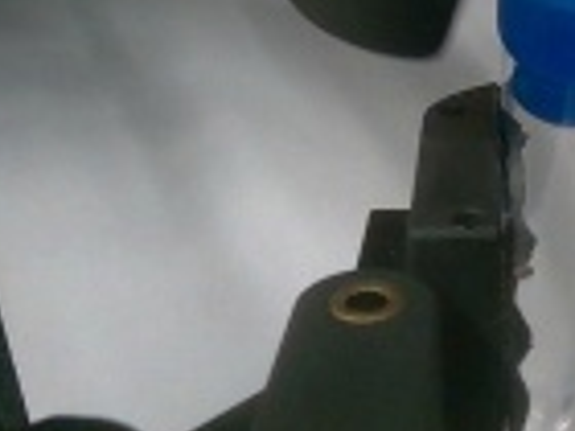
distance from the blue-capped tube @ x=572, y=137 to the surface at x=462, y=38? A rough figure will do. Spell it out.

Twenty-one centimetres.

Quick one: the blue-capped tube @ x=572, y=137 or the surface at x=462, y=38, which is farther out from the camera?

The surface at x=462, y=38.

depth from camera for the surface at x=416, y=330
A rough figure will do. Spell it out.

Seven centimetres.

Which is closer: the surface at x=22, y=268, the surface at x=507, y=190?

The surface at x=507, y=190.

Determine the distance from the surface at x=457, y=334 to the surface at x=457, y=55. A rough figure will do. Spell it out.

Twenty-one centimetres.

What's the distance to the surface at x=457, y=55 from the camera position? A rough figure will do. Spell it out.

Twenty-eight centimetres.

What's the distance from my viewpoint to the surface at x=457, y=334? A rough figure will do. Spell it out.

Eight centimetres.

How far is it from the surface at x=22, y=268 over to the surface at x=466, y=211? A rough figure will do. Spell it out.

Twenty-two centimetres.

